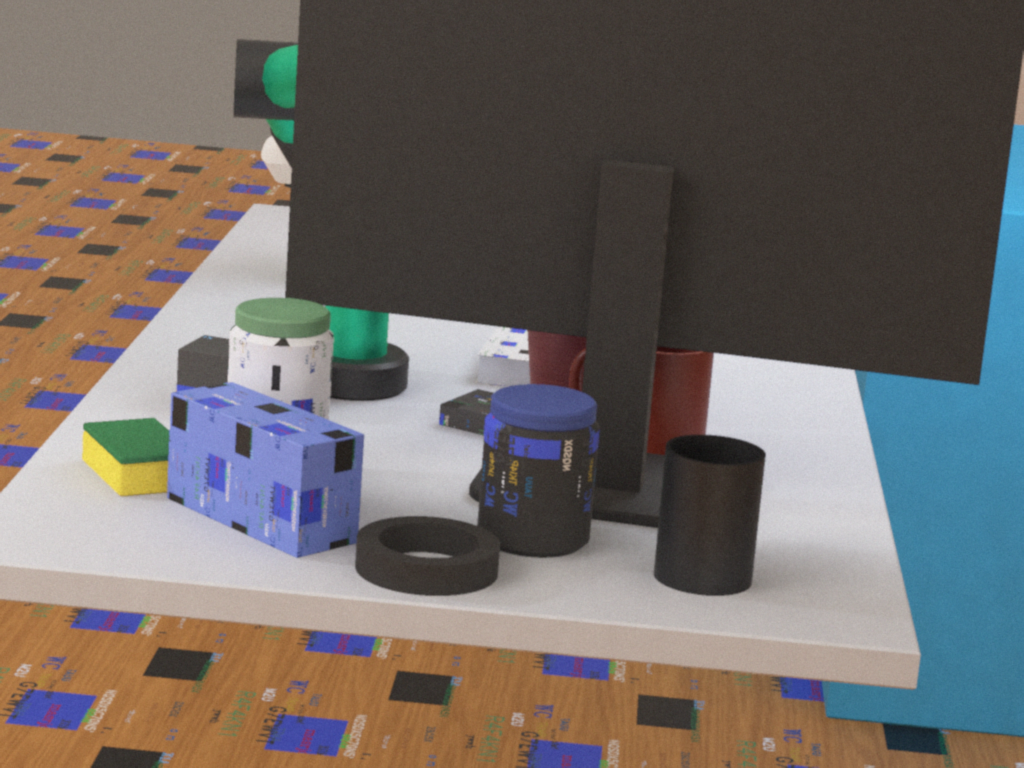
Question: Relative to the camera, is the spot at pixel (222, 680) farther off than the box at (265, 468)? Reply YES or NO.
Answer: YES

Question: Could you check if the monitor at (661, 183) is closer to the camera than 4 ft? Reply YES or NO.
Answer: NO

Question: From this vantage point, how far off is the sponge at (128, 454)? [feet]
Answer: 6.4 ft, roughly.

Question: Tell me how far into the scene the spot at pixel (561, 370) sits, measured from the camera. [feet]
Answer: 7.3 ft from the camera.

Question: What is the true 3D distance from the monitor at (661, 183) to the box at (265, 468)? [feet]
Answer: Around 1.3 ft, point to point.

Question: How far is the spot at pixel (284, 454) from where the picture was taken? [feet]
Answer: 6.0 ft, roughly.

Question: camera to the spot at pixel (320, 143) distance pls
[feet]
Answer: Approximately 6.7 ft.

